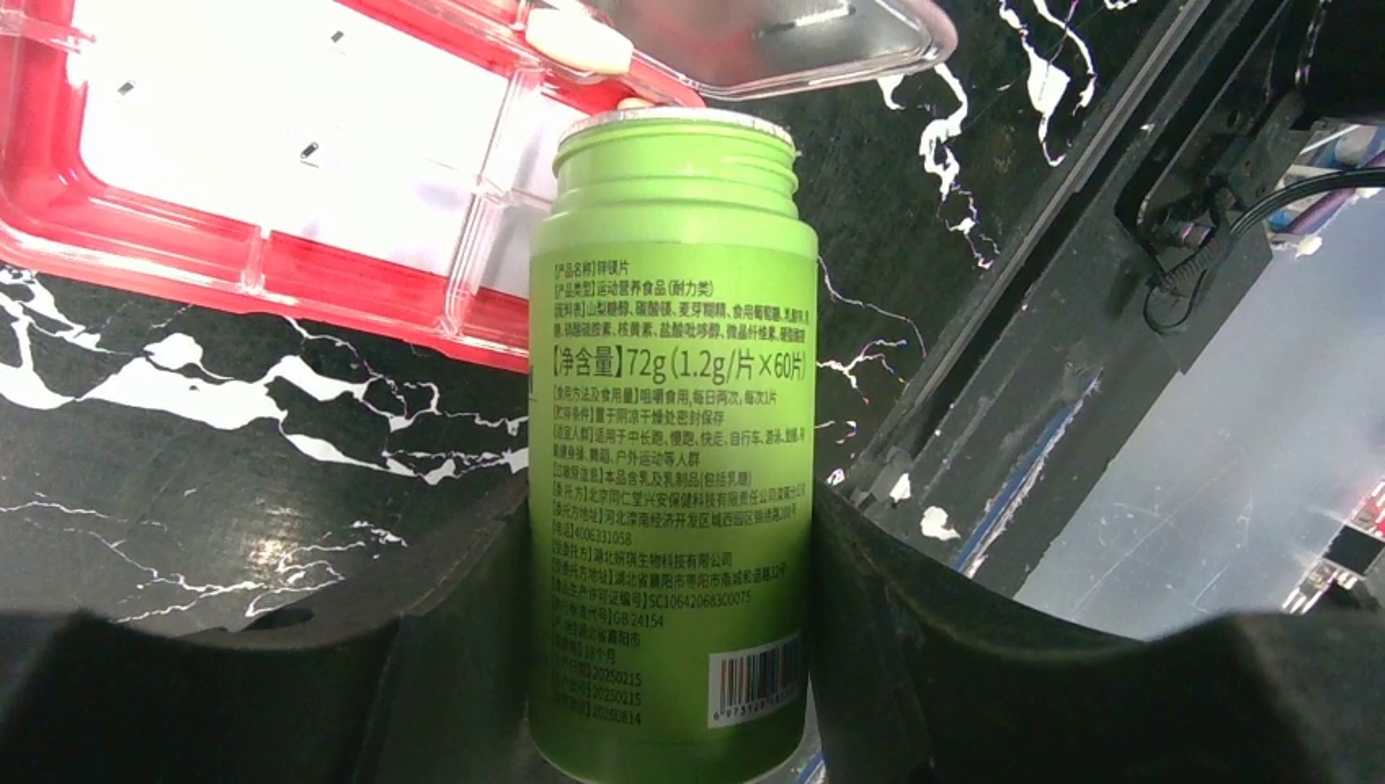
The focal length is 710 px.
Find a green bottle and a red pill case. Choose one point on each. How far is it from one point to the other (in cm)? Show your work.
Green bottle: pixel (672, 407), depth ≈ 10.0 cm
Red pill case: pixel (100, 231), depth ≈ 11.1 cm
Gap in the image plane ≈ 9.5 cm
Depth gap = 11.1 - 10.0 = 1.1 cm
Straight-line distance = √(gap in the image plane² + depth gap²) = √(9.5² + 1.1²) = 9.6 cm
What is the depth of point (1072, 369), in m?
0.279
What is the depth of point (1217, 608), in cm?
48.7
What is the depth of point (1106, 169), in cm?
23.9
